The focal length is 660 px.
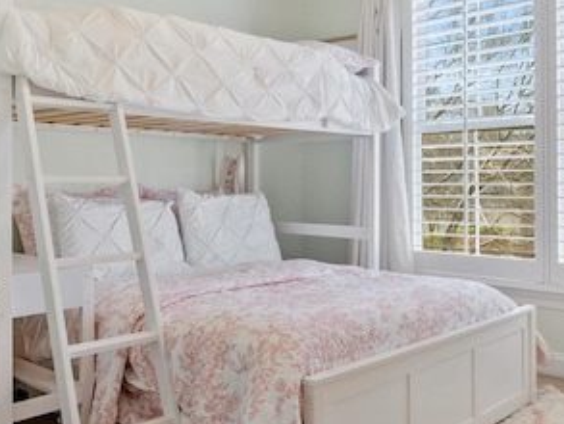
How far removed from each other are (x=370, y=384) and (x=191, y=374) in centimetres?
58

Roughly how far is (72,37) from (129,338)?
1.05m

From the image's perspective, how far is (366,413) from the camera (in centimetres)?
208

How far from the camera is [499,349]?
2.69m

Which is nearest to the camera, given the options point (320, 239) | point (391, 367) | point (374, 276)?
point (391, 367)

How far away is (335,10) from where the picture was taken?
447 centimetres

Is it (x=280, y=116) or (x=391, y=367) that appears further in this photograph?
(x=280, y=116)

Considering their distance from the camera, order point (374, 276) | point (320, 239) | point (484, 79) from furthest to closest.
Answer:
point (320, 239) → point (484, 79) → point (374, 276)

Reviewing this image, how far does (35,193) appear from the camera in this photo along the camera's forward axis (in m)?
2.17

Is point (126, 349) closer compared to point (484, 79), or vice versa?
point (126, 349)

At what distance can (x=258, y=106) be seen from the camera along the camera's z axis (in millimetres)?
2944

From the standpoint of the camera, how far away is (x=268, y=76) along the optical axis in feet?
9.77

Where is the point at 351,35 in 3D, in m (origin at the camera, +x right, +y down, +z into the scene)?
(0.47, -1.16, 4.34)

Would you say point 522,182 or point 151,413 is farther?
point 522,182

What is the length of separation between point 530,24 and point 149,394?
2667 mm

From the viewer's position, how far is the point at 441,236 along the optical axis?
385 centimetres

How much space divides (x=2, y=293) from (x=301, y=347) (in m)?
1.06

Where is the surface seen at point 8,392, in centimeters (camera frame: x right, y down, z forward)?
(-90, 60, 233)

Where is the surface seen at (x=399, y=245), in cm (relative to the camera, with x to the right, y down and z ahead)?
(71, 20, 389)

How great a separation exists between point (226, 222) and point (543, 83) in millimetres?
1834

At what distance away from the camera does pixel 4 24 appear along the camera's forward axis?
229cm

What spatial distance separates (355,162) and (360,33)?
0.81 meters

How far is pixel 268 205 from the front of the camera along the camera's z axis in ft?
13.9
